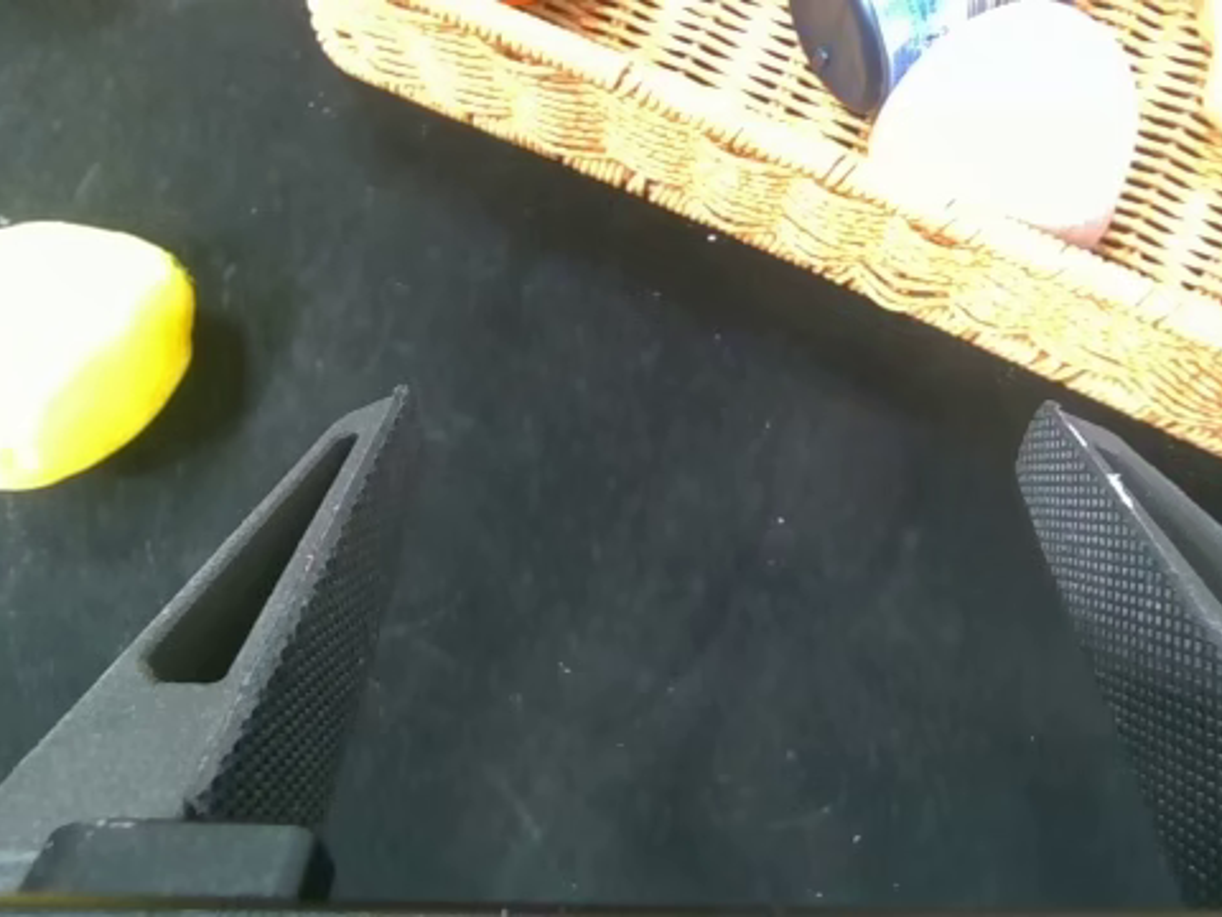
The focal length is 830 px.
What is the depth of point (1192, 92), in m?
0.248
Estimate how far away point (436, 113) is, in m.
0.270
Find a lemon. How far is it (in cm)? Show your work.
Location: (21, 342)
Edge pixels: (21, 225), (21, 487)
Size in pixels = 487 - 225 = 262 px
Actual size: about 7.4 cm
Depth = focal length * actual size / size in pixels = 830 * 7.4 / 262 = 23.4 cm
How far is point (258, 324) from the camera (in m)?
0.264
